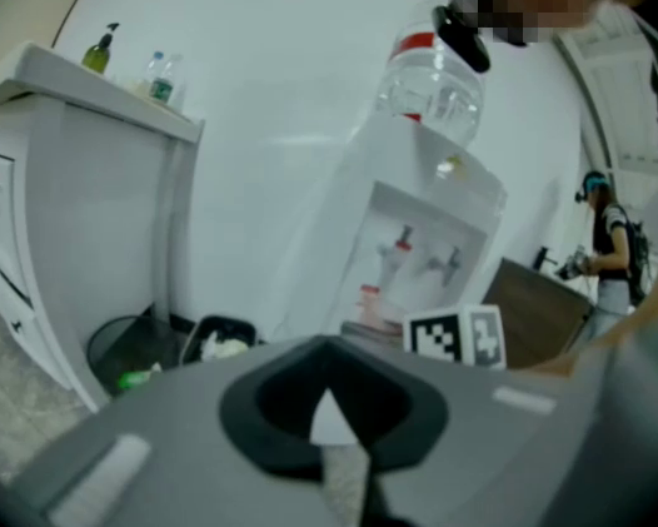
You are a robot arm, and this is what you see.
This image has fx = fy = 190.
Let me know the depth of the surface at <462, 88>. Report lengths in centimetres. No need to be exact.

23 centimetres.

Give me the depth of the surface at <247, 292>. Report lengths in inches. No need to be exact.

24 inches.

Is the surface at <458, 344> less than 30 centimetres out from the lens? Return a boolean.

True

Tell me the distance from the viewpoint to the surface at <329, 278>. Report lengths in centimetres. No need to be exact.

29 centimetres.

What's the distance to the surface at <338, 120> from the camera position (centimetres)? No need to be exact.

46 centimetres.

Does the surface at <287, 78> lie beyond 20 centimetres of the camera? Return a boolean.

True

